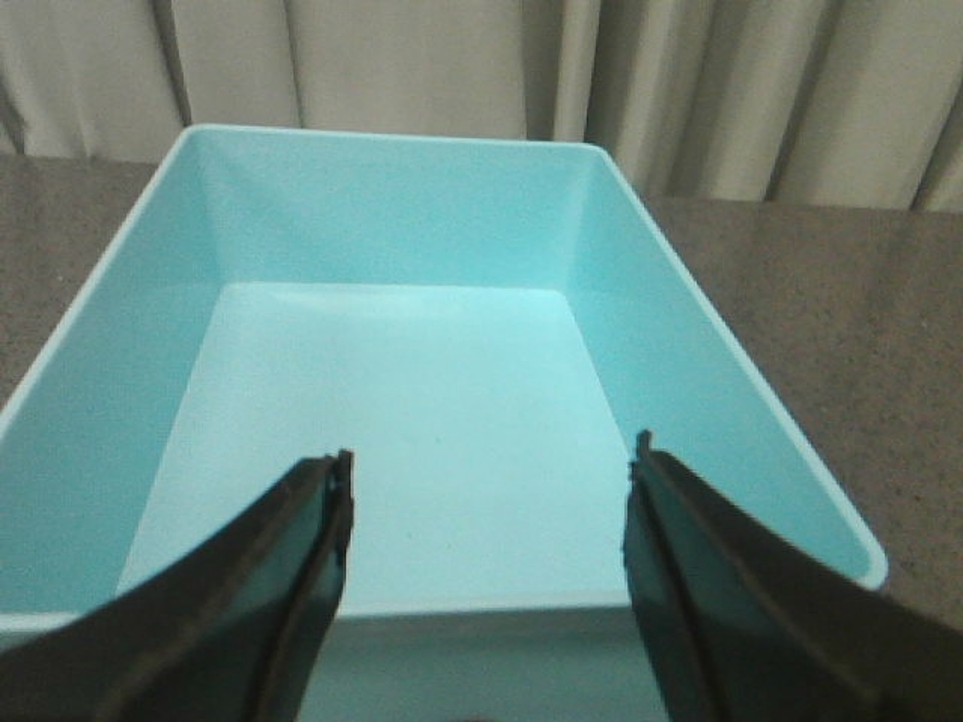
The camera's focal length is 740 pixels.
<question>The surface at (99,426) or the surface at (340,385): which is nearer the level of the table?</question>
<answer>the surface at (340,385)</answer>
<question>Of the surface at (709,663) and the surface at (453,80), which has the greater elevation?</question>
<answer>the surface at (709,663)</answer>
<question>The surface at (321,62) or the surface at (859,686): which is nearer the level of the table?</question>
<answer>the surface at (321,62)</answer>
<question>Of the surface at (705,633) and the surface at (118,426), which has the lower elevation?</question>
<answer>the surface at (118,426)</answer>
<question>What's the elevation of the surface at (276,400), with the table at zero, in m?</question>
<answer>0.000 m</answer>
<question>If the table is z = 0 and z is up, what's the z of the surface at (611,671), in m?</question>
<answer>0.066 m</answer>
